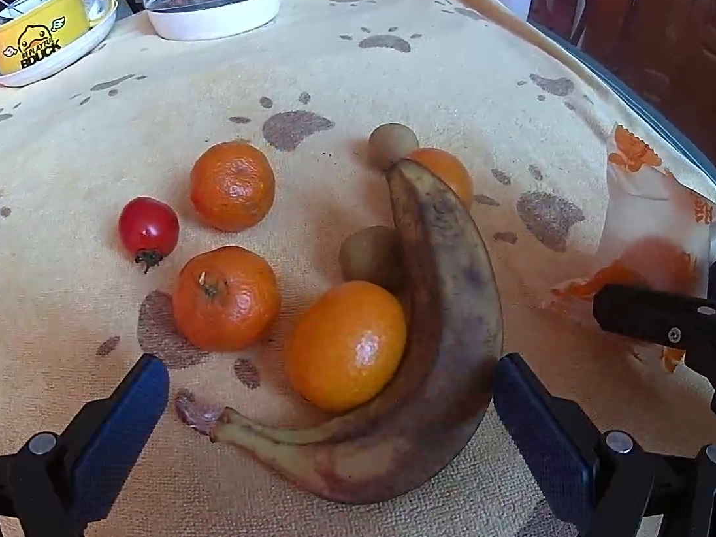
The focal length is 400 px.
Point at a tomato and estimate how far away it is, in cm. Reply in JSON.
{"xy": [148, 227], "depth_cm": 16.2}
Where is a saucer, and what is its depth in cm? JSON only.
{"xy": [62, 59], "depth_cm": 32.6}
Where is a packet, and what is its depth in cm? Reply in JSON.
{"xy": [651, 236], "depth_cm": 11.2}
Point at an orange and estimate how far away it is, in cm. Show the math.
Position in the image: (347, 344)
Edge pixels: (294, 391), (400, 302)
Size in the image = sqrt((400 - 294)^2 + (391 - 302)^2) = 138 px
True size ≈ 4.4 cm
Depth = focal length * true size / size in the image = 400 * 4.4 / 138 = 12.8 cm
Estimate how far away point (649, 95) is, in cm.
99.5
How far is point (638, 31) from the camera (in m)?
0.724
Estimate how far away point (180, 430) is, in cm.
12.7
